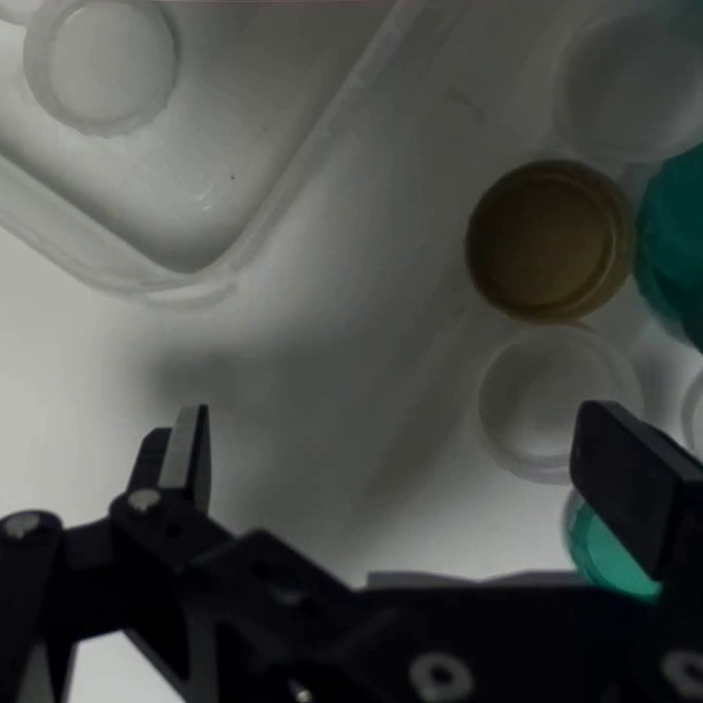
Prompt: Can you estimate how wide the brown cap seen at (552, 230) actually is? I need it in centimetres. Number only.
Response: 4.0

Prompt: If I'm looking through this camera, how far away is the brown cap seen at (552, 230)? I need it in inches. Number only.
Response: 6.7

